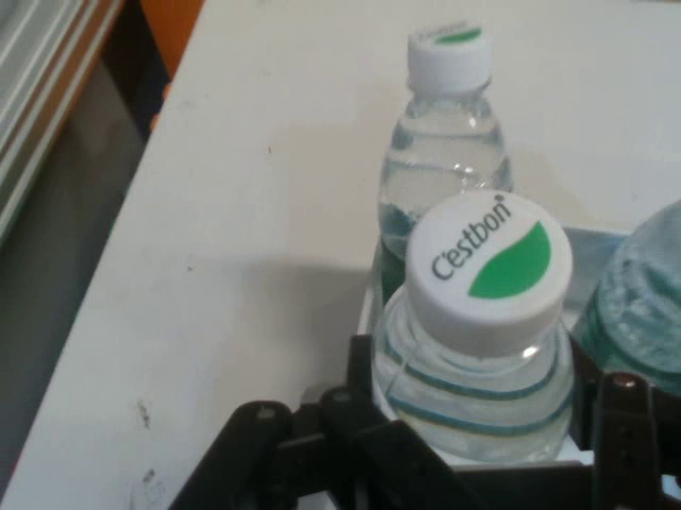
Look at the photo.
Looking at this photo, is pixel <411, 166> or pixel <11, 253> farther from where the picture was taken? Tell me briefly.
Pixel <11, 253> is more distant.
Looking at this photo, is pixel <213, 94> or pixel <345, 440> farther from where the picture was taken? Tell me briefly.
Pixel <213, 94> is more distant.
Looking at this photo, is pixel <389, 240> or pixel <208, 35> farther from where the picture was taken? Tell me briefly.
Pixel <208, 35> is more distant.
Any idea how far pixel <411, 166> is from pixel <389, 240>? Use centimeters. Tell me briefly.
They're about 3.9 cm apart.
